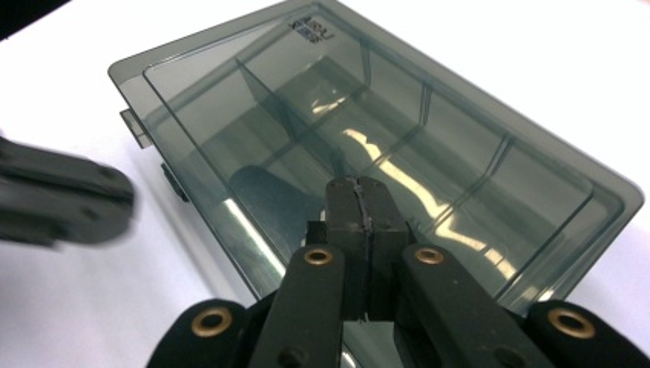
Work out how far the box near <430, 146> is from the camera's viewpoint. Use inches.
The camera is 8 inches from the box near <430, 146>.
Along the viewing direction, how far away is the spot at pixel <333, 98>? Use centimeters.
Roughly 23 centimeters.
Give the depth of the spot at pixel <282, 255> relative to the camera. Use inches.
Roughly 7 inches from the viewpoint.
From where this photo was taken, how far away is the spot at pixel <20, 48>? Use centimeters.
The spot at pixel <20, 48> sits about 31 centimeters away.
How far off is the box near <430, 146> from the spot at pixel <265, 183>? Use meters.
Approximately 0.10 meters.
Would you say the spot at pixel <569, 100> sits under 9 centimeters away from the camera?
no
